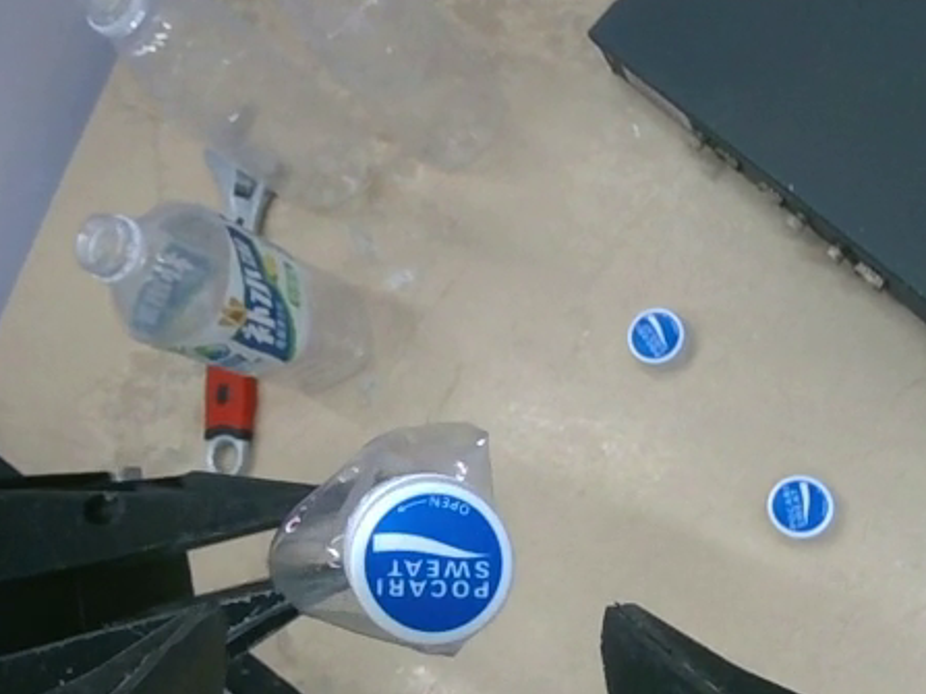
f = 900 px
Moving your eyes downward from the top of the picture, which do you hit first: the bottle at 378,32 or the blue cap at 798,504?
The bottle.
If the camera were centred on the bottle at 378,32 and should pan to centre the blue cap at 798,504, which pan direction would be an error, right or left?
Left.
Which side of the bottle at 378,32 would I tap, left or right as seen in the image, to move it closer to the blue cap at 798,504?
Left.
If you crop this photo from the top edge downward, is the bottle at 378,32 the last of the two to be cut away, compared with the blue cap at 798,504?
No.
